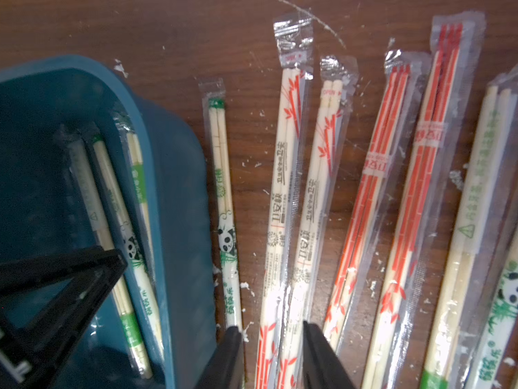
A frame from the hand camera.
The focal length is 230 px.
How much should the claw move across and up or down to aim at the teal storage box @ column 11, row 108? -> Approximately 167mm left and 76mm up.
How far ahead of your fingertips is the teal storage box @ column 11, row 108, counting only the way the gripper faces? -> Estimated 99mm.
